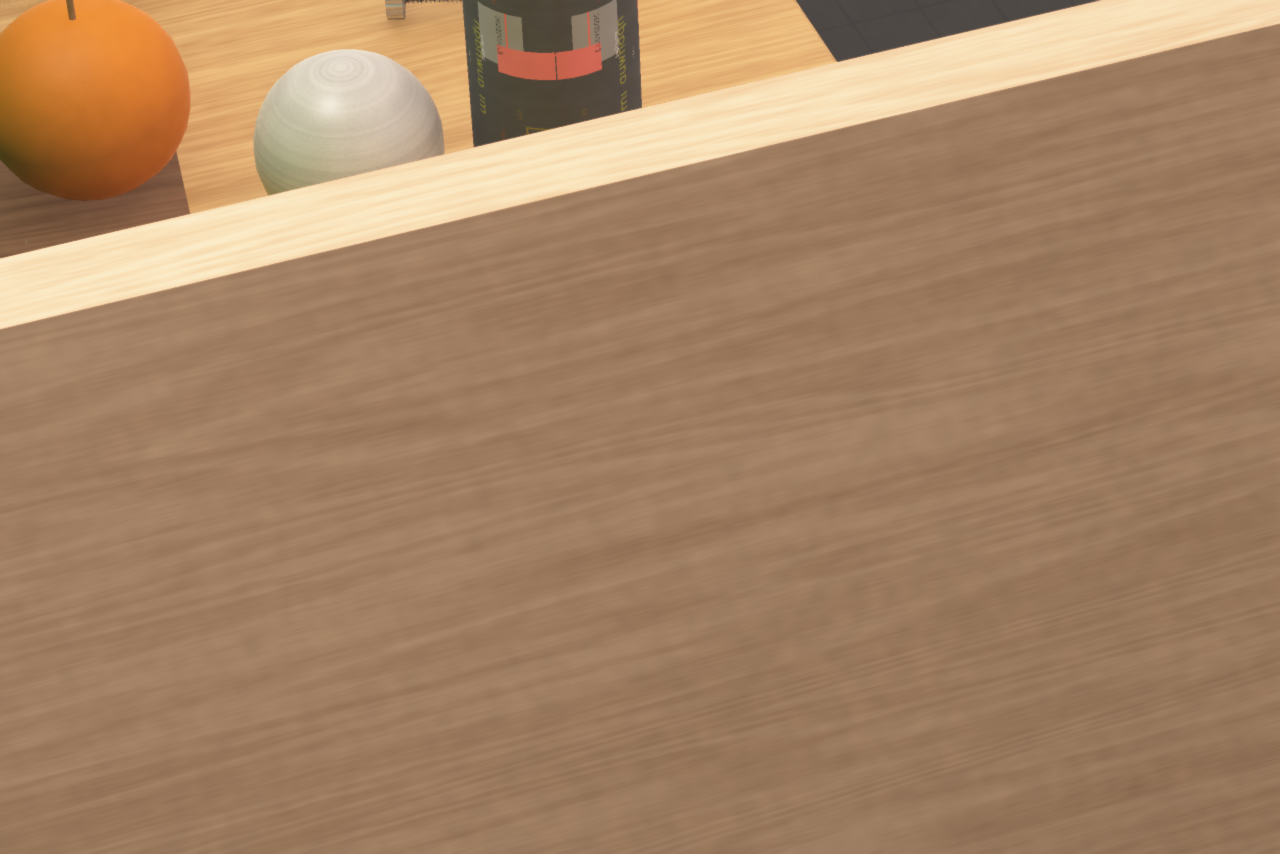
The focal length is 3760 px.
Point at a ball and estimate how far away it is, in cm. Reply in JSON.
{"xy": [343, 121], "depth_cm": 128.2}
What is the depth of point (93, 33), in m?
1.311
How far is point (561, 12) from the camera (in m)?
1.267
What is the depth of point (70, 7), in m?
1.311
